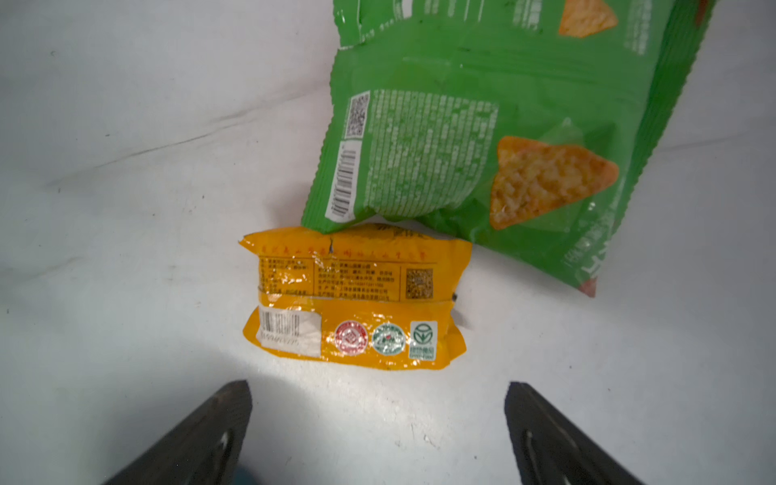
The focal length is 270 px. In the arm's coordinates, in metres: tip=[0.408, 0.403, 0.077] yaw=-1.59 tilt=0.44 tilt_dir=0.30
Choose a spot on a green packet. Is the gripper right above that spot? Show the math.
Green packet: pixel (462, 126)
Spot straight below the gripper: (391, 361)
Offset right in the picture ≈ 0.026 m
Offset up in the picture ≈ 0.088 m
Picture right, in the arm's axes = (cos(yaw), sin(yaw)) = (cos(-1.59), sin(-1.59)) = (-0.019, -1.000)
Picture up, in the arm's axes = (-sin(yaw), cos(yaw)) = (1.000, -0.019)
Move = offset right × picture right + offset up × picture up = 0.026 × (-0.019, -1.000) + 0.088 × (1.000, -0.019) = (0.088, -0.028) m
New position = tip + move = (0.408, 0.403) + (0.088, -0.028) = (0.496, 0.375) m
Length of the move = √(0.088² + (-0.028)²) = 0.092 m
Lined up (within 0.02 m)? 0.092 ≥ 0.02, so no
